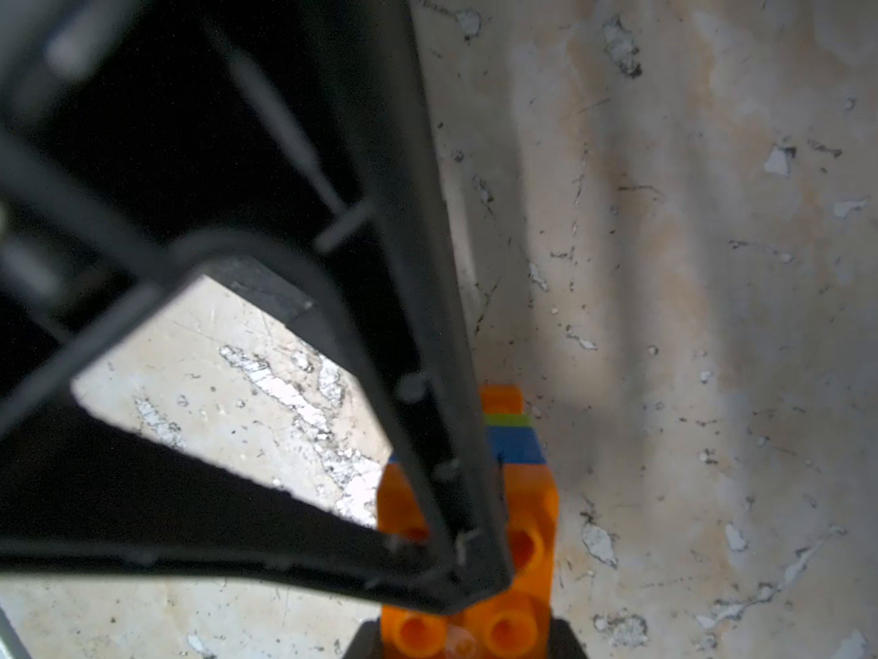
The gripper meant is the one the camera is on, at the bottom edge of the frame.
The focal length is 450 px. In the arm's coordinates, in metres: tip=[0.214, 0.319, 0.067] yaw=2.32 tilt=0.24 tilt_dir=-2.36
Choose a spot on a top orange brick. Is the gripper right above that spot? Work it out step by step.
Top orange brick: at (511, 630)
Going straight down, the gripper lands at: (451, 646)
Offset right in the picture ≈ 0.010 m
Offset up in the picture ≈ 0.014 m
Picture right, in the arm's axes = (cos(yaw), sin(yaw)) = (cos(2.32), sin(2.32)) = (-0.681, 0.732)
Picture up, in the arm's axes = (-sin(yaw), cos(yaw)) = (-0.732, -0.681)
Move = offset right × picture right + offset up × picture up = 0.010 × (-0.681, 0.732) + 0.014 × (-0.732, -0.681) = (-0.017, -0.002) m
Goal = tip + move = (0.214, 0.319) + (-0.017, -0.002) = (0.197, 0.317) m
Length of the move = √((-0.017)² + (-0.002)²) = 0.017 m
Lined up (within 0.02 m)? 0.017 < 0.02, so yes
